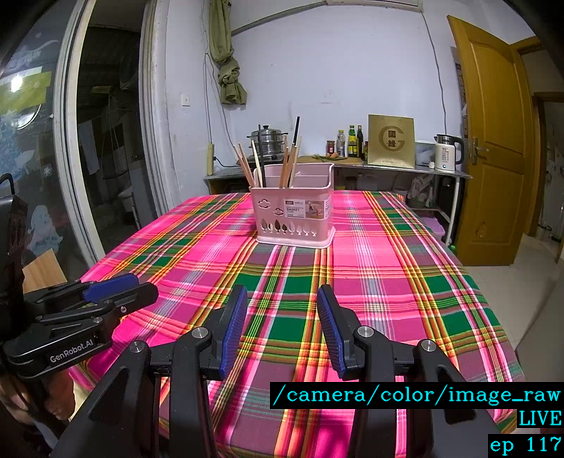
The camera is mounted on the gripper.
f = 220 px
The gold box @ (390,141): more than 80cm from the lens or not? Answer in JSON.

{"answer": true}

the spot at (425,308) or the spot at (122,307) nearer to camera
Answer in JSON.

{"answer": "spot at (122,307)"}

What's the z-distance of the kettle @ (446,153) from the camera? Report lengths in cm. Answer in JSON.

{"answer_cm": 94.1}

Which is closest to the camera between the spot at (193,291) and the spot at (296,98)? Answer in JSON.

{"answer": "spot at (193,291)"}

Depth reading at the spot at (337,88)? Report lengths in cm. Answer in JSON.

{"answer_cm": 134.4}

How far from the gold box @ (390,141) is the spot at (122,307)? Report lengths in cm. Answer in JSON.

{"answer_cm": 133.4}

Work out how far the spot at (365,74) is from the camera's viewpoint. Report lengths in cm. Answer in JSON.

{"answer_cm": 122.2}

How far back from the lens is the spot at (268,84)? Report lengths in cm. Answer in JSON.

{"answer_cm": 146.9}

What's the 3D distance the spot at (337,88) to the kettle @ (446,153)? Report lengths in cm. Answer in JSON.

{"answer_cm": 93.4}

